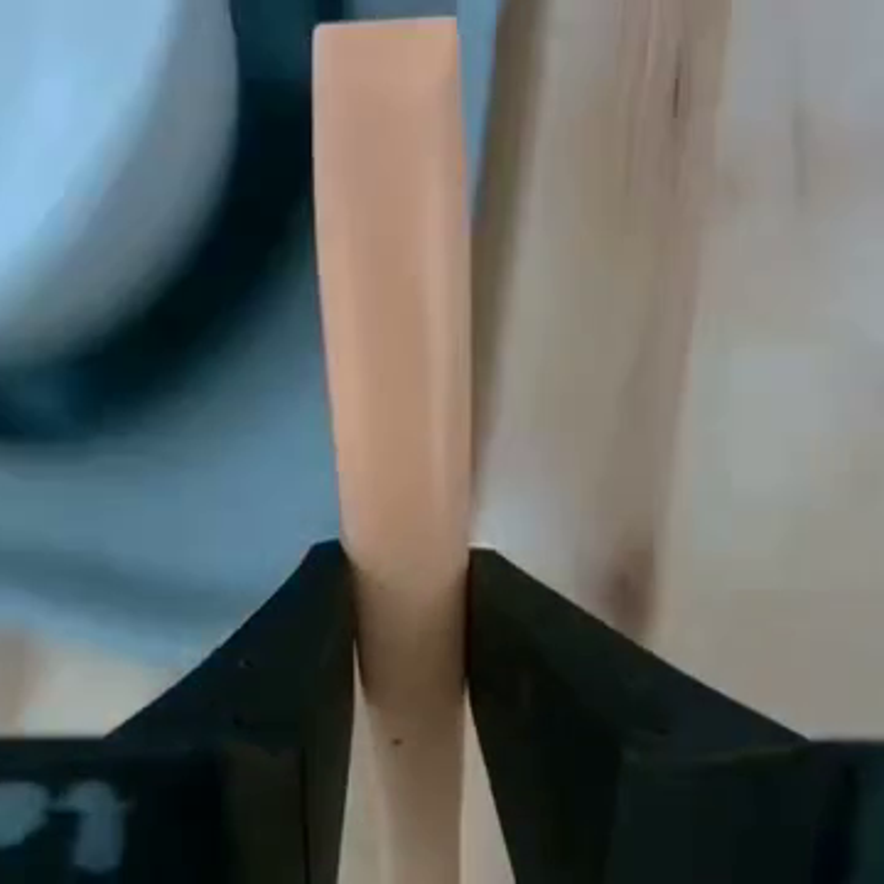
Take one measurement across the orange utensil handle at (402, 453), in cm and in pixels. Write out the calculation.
Real span ≈ 1.6 cm
Edge pixels: (338, 457), (473, 449)
Apparent span = √((473 − 338)² + (457 − 449)²) = 135 px
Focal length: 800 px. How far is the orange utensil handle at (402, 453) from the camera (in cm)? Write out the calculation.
Distance from the camera = focal length × real span ÷ apparent span = 800 × 1.6 ÷ 135 = 9.5 cm
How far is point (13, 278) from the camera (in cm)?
17.0
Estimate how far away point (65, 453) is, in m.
0.255
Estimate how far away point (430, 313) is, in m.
0.086
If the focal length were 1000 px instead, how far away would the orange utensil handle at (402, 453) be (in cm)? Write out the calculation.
Distance from the camera = focal length × real span ÷ apparent span = 1000 × 1.6 ÷ 135 = 11.9 cm
